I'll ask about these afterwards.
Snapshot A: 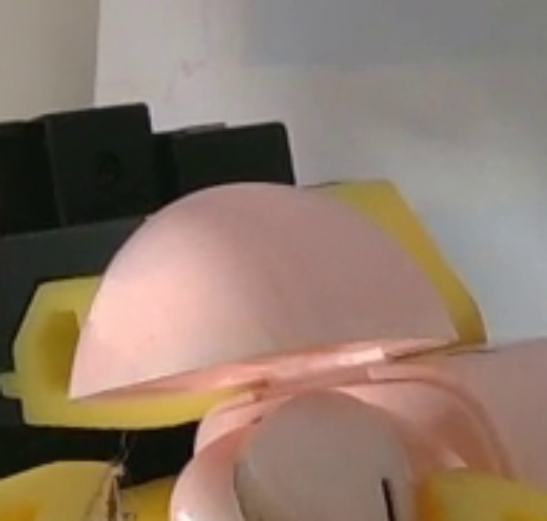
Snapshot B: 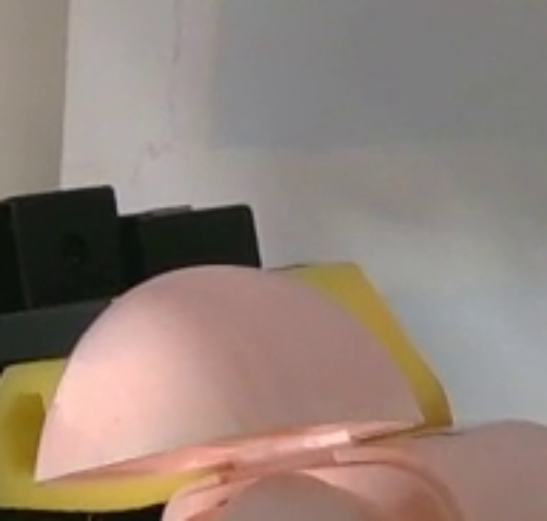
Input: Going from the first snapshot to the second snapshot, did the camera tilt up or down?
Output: Up.
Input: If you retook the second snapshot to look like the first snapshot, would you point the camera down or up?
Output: Down.
